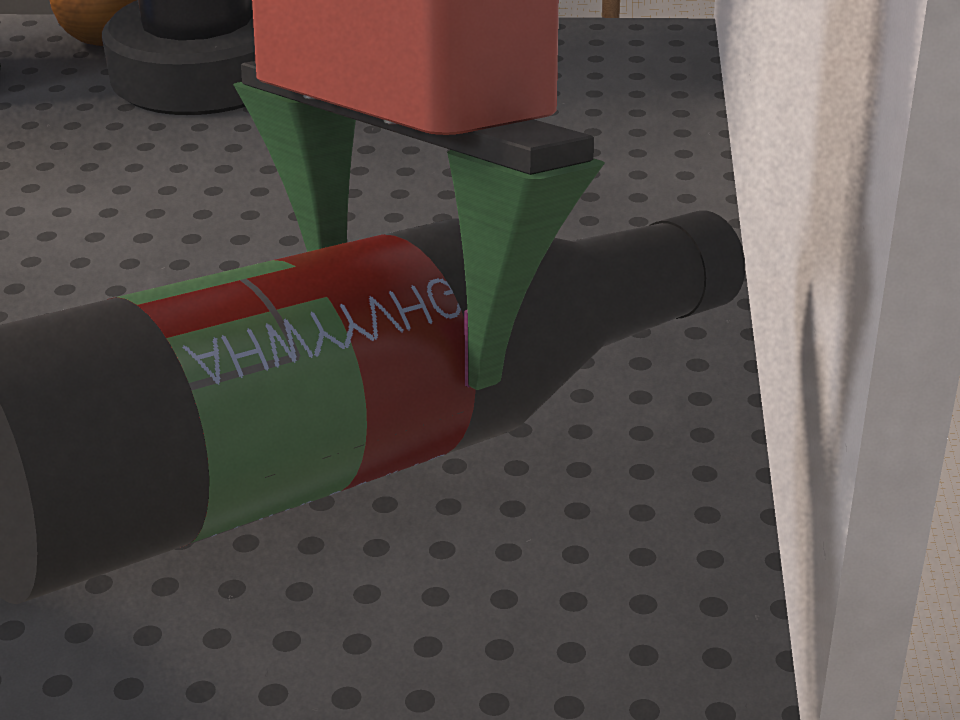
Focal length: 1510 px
Operator: Tell me the distance from the viewpoint to the spot at pixel (373, 274). I need it in metres.
Robot: around 0.366 m
Operator: Is the spot at pixel (132, 354) set back farther from the camera than the spot at pixel (298, 511)? Write 1 for yes and 0 for no.
Robot: 0
Operator: How far back is the spot at pixel (198, 268) relative to the spot at pixel (699, 595), as seen by the camera (metres)?
Robot: around 0.179 m
